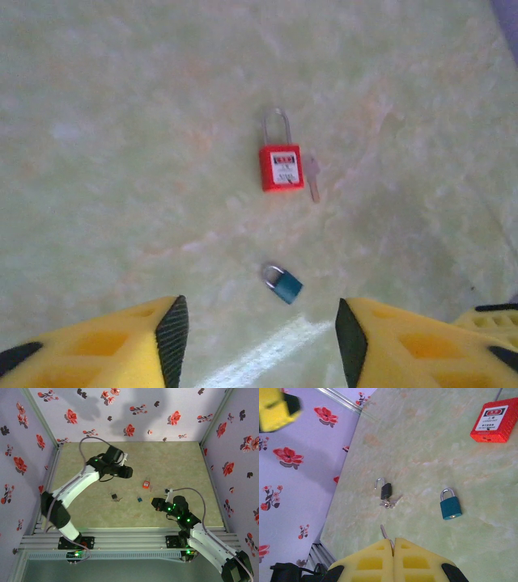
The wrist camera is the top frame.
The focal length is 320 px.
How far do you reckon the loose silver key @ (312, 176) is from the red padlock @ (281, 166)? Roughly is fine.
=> About 5 centimetres.
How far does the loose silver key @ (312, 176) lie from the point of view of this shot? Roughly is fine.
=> About 35 centimetres.
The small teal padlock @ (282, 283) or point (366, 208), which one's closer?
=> The small teal padlock @ (282, 283).
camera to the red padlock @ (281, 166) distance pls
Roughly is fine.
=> About 32 centimetres.
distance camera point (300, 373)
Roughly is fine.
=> About 32 centimetres.
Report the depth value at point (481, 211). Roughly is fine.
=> About 43 centimetres.
